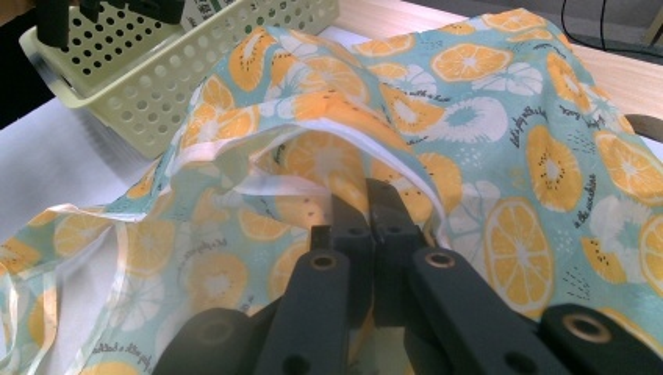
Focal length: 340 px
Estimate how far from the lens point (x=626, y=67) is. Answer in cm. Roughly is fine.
29 cm
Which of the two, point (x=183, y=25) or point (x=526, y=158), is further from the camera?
Point (x=183, y=25)
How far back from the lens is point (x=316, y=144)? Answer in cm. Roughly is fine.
12 cm
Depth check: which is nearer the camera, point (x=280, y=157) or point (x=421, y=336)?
Point (x=421, y=336)
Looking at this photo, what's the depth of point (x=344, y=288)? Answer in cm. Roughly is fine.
6 cm
